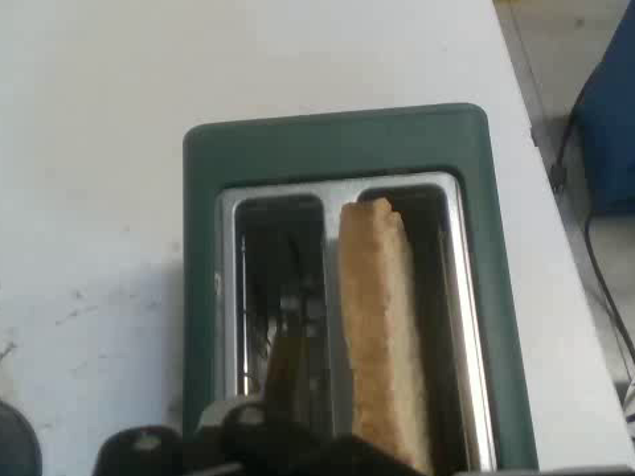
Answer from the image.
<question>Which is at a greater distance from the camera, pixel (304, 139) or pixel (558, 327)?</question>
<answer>pixel (558, 327)</answer>
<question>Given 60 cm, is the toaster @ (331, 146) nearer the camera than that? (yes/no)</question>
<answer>yes</answer>
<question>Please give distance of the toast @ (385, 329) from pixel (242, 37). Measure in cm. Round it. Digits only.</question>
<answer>33</answer>
